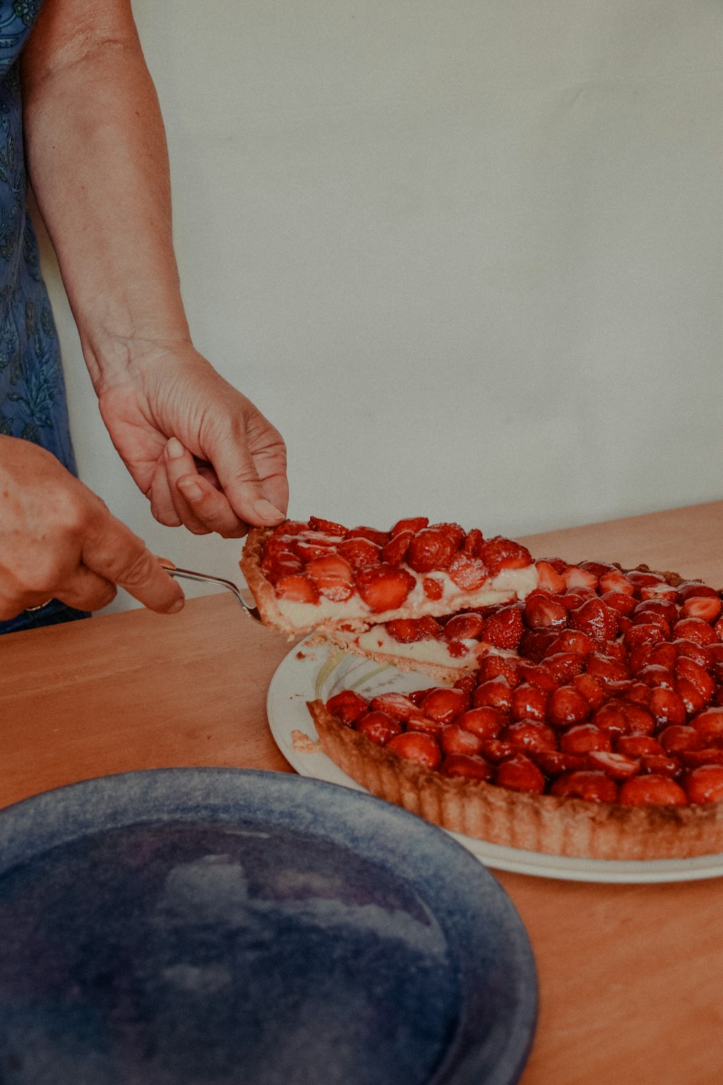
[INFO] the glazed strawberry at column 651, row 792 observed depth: 25.6in
